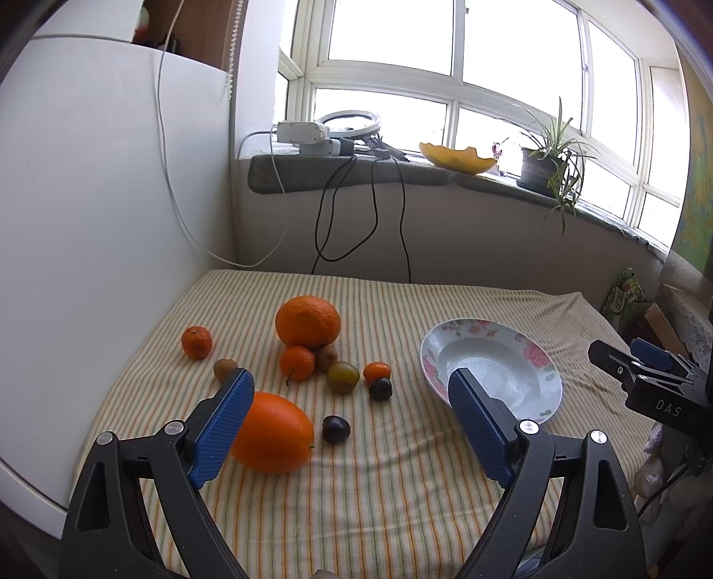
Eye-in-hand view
1. Quick one: depth of the empty floral plate?
a) 177 mm b) 66 mm c) 108 mm d) 290 mm
d)
2. Quick one: depth of the green plum?
a) 136 mm b) 72 mm c) 38 mm d) 256 mm
d)
3. Quick one: depth of the tangerine?
a) 272 mm b) 130 mm
a)
